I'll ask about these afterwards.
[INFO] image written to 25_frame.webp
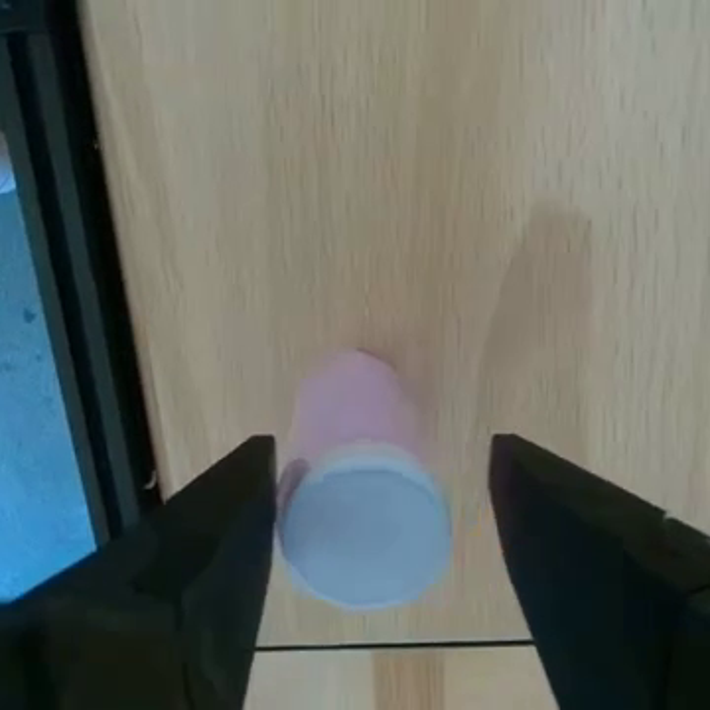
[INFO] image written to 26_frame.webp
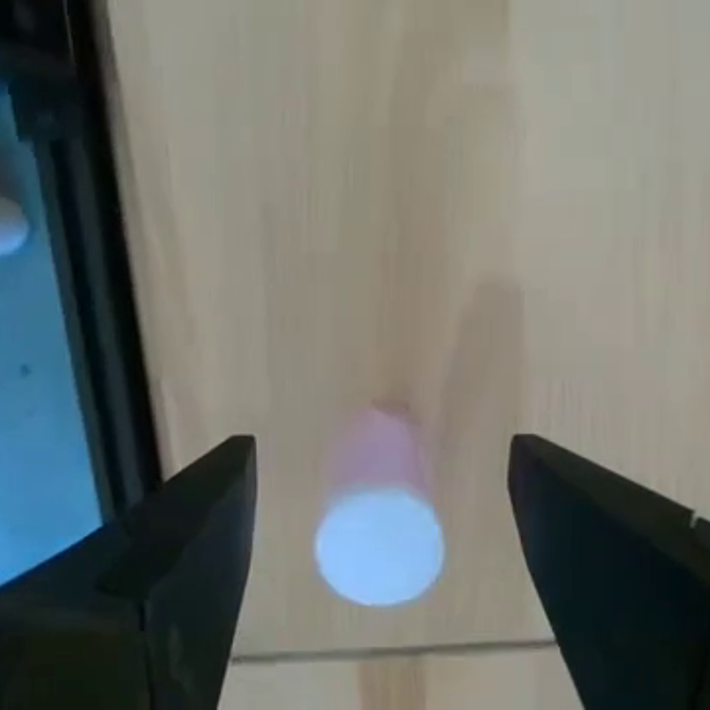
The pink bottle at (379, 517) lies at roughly 5.1 inches from the camera.
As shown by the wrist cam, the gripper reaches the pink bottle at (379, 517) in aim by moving down.
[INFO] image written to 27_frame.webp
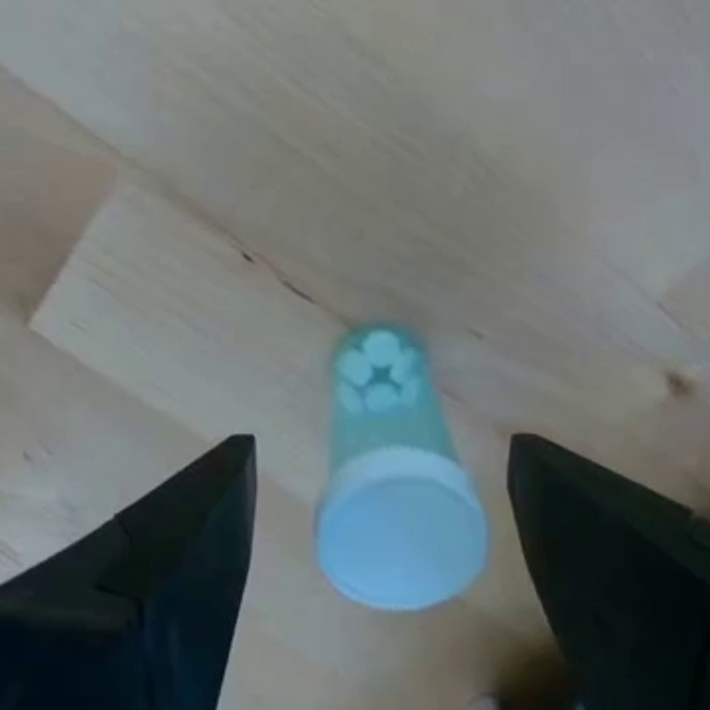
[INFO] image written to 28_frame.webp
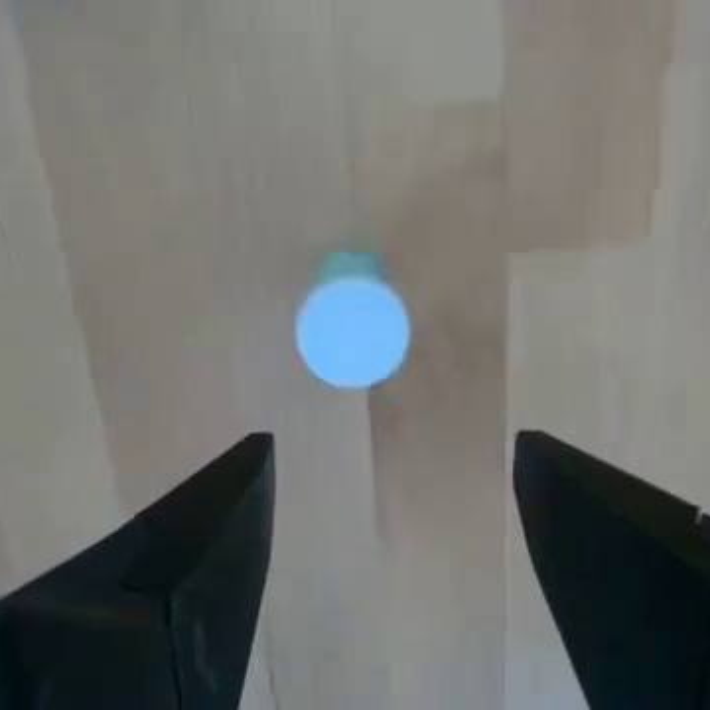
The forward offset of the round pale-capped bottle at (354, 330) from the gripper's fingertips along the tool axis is 1.6 inches.
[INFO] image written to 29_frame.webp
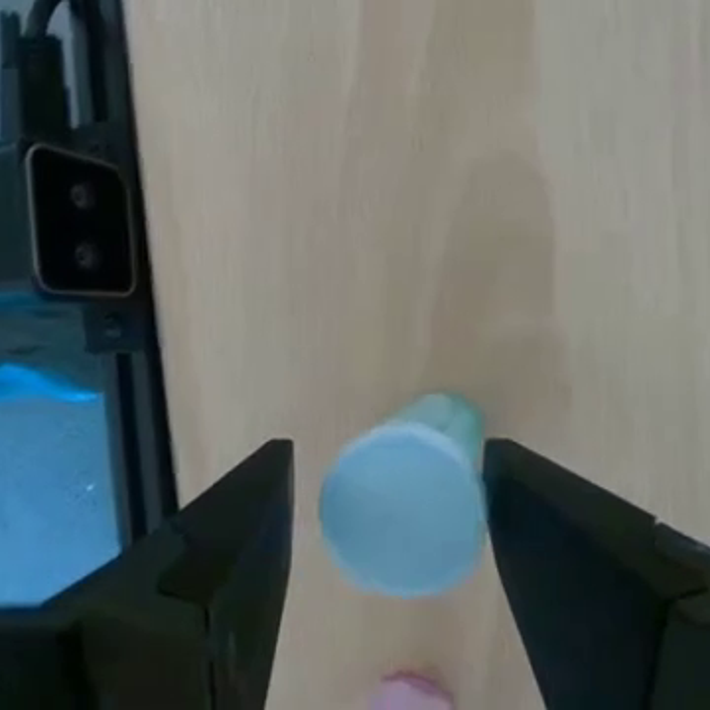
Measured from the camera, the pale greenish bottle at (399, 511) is 3.4 inches away.
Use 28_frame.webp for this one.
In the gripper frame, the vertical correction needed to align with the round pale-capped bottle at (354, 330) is 0.4 inches up.
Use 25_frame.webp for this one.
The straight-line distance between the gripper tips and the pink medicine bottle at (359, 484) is 0.6 inches.
